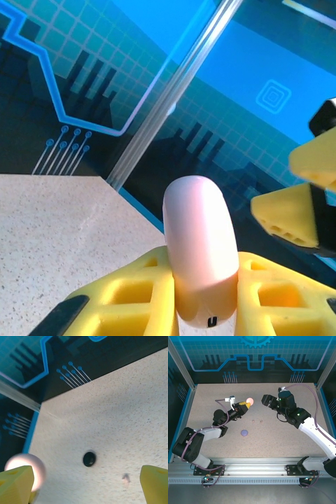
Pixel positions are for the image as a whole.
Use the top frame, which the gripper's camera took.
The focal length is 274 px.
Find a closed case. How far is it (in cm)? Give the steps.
Position in the image: (197, 245)
Endpoints: (169, 256), (237, 245)
Apparent size = √((237 - 169)² + (256 - 245)²) = 69 px
Physical size ≈ 2.0 cm
Depth = focal length × physical size / apparent size = 274 × 2.0 / 69 = 7.9 cm
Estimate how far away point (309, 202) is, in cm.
23.8
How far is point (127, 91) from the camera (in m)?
0.693
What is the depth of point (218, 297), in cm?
7.2
